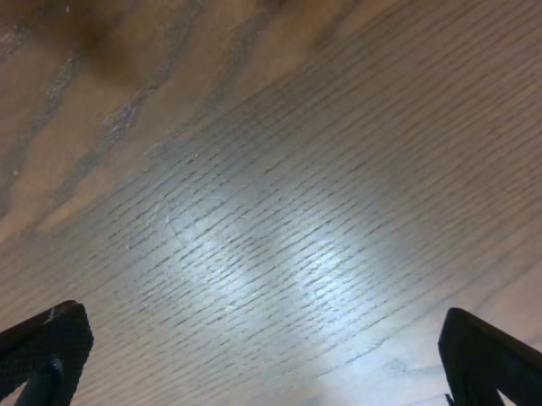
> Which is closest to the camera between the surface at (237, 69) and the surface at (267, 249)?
That's the surface at (237, 69).
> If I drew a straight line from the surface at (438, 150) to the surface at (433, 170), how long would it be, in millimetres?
Around 10 mm, point to point.
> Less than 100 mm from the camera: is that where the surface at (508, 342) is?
Yes.
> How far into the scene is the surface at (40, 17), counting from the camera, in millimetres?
Close to 127 mm.
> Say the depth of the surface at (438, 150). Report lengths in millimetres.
That's 168 mm.
